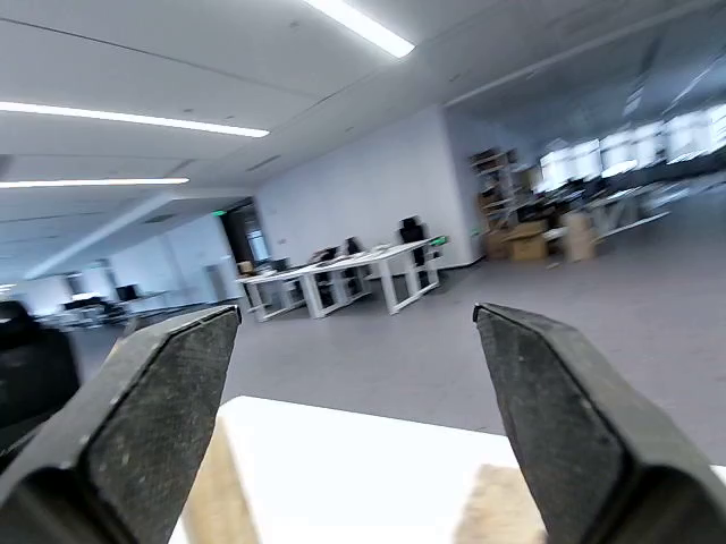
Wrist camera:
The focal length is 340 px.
At what distance from the camera does the spot at (x=278, y=493) appear in cm? Just the number. 47.3
At what distance from the camera does the spot at (x=148, y=336) appear in cm? Just the number. 7.0
At what distance from the camera does the spot at (x=23, y=523) appear in cm? Just the number. 4.3
At what distance from the camera does the spot at (x=518, y=379) appear in cm? Just the number. 7.7
